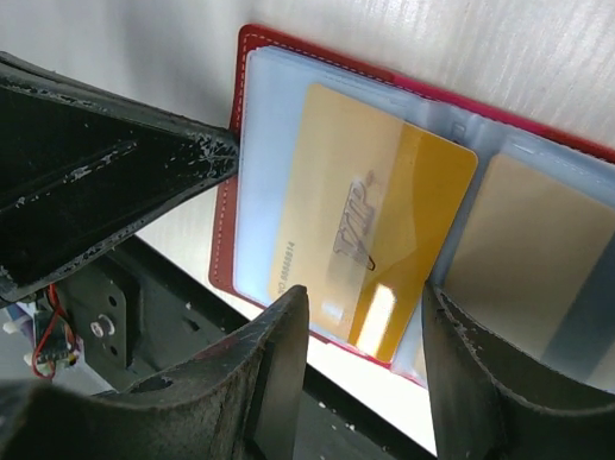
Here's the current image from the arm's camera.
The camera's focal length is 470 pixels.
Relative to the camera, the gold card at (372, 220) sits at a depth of fifteen centimetres.
